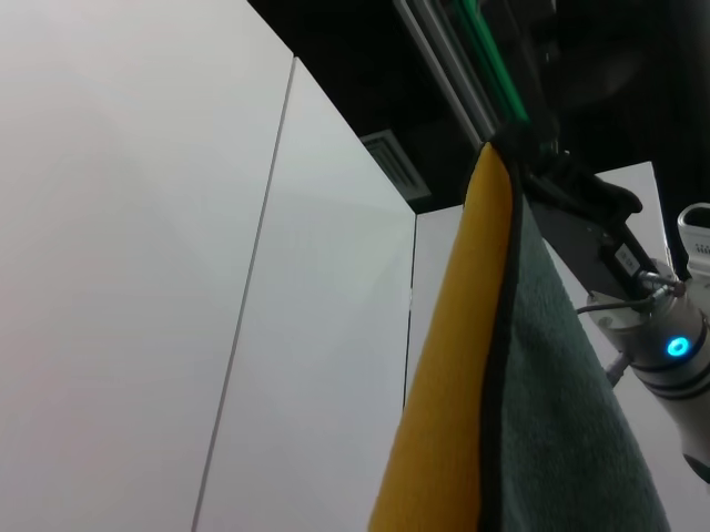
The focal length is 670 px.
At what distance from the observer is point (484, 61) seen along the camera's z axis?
9.341 ft

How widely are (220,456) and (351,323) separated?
339 mm

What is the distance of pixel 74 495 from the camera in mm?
515

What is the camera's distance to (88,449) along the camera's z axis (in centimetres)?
53.3

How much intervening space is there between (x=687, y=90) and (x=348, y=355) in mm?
3180

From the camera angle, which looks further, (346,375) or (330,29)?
(330,29)

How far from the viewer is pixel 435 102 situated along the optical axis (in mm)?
3131

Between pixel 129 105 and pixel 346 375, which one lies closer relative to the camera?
pixel 129 105

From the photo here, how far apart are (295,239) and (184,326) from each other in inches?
9.86

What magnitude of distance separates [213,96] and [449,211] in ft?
1.898

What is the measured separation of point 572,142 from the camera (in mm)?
3771

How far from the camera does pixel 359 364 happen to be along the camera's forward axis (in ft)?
3.100

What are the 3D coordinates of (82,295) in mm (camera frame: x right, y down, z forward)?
(-218, 21, 560)

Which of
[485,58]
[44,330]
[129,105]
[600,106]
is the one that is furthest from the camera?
[600,106]

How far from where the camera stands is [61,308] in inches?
21.26

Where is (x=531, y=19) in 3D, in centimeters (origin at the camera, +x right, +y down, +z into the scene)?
(78.5, -107.1, 291.2)

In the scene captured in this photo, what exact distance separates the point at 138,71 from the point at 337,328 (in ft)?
1.354

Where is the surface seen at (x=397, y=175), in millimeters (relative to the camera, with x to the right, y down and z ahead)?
(268, -506, 3633)

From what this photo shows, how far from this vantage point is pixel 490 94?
9.884ft

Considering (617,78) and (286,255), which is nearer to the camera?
(286,255)

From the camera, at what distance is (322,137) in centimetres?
99.8

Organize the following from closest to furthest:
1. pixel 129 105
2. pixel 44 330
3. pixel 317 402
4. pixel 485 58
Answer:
1. pixel 44 330
2. pixel 129 105
3. pixel 317 402
4. pixel 485 58

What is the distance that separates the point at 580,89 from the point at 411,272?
2550 mm
